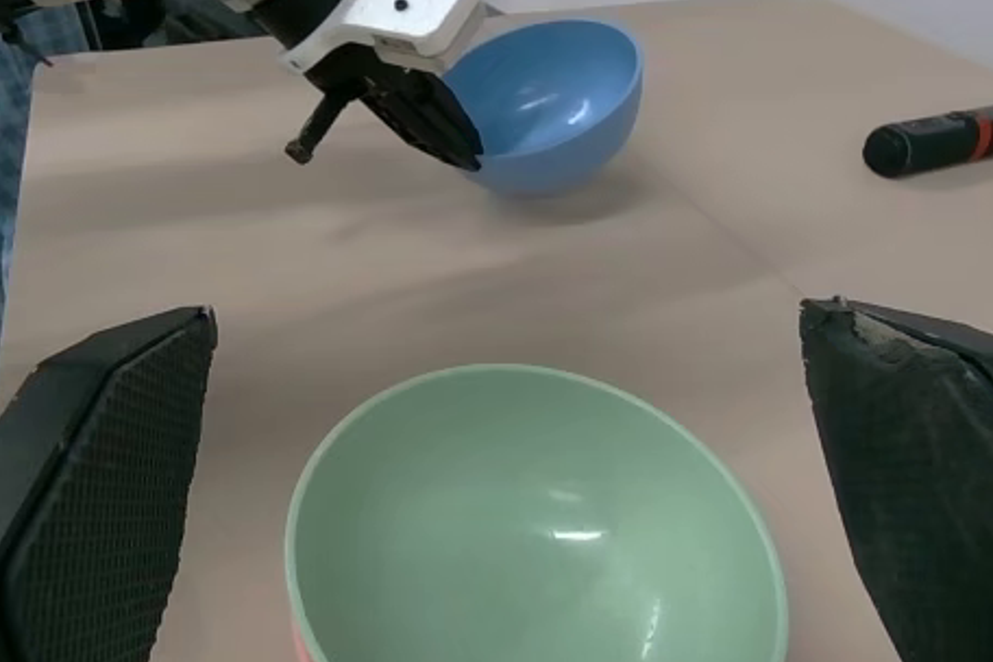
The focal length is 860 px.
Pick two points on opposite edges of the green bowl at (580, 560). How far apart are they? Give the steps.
Actual size: about 13.3 cm
Edges: (288, 560), (776, 560)
Size in pixels = 776 - 288 = 488 px
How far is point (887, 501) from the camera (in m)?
0.08
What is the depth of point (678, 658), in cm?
24.8
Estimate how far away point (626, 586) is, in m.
0.28
